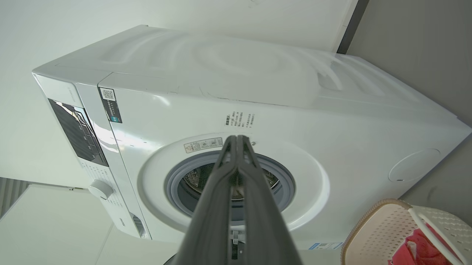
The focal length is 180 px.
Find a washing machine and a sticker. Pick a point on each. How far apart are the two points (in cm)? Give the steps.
Washing machine: at (161, 90), depth ≈ 28.6 cm
Sticker: at (107, 93), depth ≈ 28.4 cm
Difference in the image plane ≈ 8.6 cm
Depth difference = 28.6 − 28.4 = 0.2 cm
Distance = √(difference in the image plane² + depth difference²) = √(8.6² + 0.2²) = 8.6 cm
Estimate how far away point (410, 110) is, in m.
0.358
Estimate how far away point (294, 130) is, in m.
0.328
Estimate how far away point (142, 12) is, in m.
0.729
